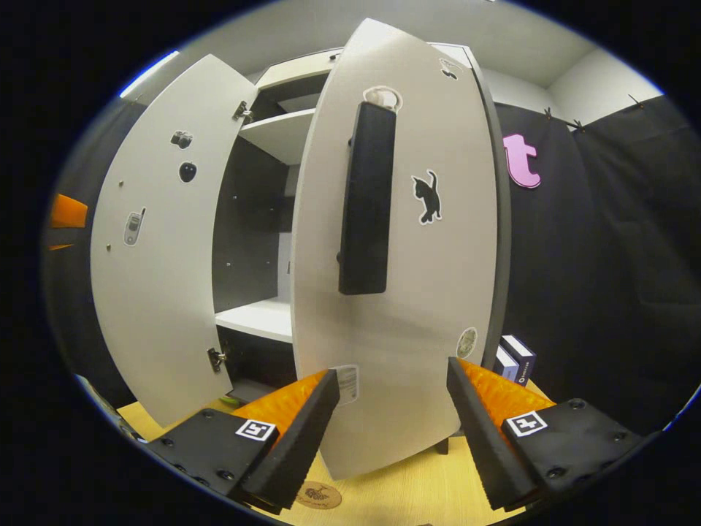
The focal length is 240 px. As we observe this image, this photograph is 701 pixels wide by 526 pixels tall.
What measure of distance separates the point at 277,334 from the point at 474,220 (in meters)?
0.357

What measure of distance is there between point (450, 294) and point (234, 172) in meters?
0.508

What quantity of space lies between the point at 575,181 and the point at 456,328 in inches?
40.85

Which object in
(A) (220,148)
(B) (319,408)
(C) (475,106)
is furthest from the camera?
(A) (220,148)

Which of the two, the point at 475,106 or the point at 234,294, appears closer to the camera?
the point at 475,106

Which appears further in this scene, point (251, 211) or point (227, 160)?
point (251, 211)

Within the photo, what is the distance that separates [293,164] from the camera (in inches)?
25.89

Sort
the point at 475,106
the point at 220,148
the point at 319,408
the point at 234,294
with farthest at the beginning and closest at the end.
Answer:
the point at 234,294
the point at 220,148
the point at 475,106
the point at 319,408

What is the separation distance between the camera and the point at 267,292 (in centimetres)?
63.1

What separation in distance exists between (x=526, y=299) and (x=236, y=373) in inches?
39.62

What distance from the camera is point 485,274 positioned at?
267 mm

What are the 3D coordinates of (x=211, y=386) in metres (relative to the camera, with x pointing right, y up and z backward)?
(-0.302, -0.279, -0.355)

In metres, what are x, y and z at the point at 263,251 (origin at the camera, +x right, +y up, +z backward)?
(-0.241, 0.036, -0.609)

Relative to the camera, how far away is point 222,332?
444 millimetres

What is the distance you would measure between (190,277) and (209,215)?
134 millimetres

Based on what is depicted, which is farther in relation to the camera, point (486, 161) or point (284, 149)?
point (284, 149)

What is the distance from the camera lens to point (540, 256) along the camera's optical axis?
0.676m

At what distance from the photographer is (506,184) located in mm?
267

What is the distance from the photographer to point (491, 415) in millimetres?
65

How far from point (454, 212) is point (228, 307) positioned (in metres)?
0.494

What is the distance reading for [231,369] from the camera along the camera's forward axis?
46.6 centimetres

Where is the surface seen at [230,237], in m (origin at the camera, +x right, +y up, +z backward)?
(-0.273, 0.066, -0.474)

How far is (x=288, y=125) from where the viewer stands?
0.414 meters
